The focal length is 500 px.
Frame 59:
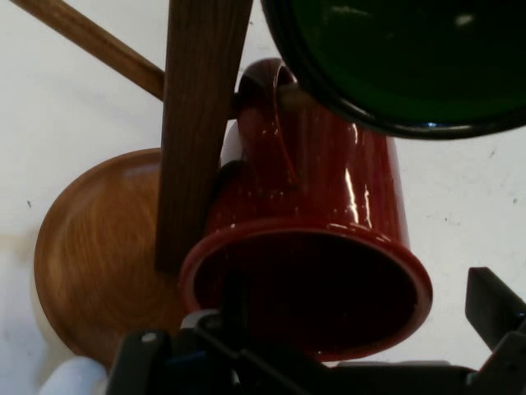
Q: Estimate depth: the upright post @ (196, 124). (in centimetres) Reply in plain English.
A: About 17.6 centimetres.
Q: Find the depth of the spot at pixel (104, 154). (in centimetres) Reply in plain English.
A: 32.9 centimetres from the camera.
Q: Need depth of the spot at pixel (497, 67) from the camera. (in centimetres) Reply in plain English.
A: 11.3 centimetres.
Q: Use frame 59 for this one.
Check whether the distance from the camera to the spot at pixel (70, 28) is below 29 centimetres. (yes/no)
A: Yes
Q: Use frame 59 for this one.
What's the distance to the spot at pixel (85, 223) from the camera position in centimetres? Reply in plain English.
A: 28.0 centimetres.
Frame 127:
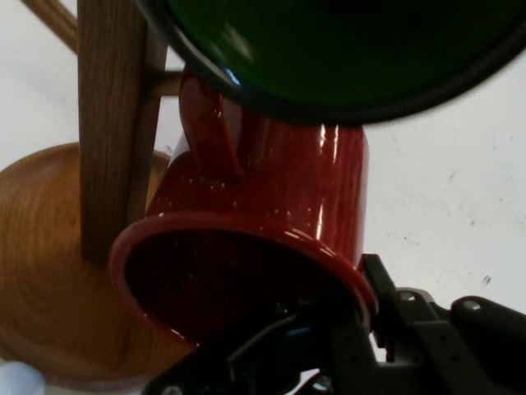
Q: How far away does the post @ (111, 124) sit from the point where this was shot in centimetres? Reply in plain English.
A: Close to 17.6 centimetres.
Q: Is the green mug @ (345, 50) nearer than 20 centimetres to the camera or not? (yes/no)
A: Yes
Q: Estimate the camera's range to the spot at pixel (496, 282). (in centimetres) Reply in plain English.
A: 35.0 centimetres.
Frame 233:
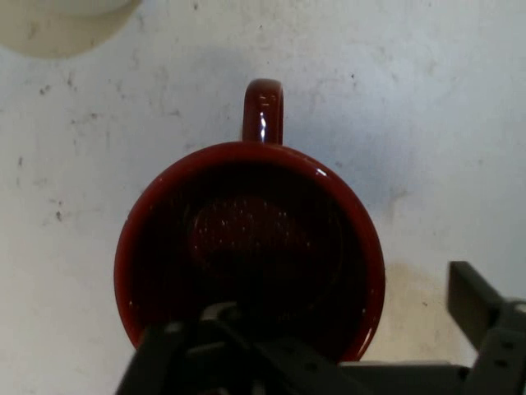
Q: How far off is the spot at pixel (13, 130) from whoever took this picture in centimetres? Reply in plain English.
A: Its depth is about 27.6 centimetres.
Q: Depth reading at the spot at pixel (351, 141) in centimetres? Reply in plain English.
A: The spot at pixel (351, 141) sits about 25.9 centimetres away.
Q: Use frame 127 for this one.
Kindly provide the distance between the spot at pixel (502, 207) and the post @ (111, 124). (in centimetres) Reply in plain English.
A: The distance is about 33.3 centimetres.
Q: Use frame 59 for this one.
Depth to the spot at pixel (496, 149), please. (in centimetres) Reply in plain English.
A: Maybe 40.3 centimetres.
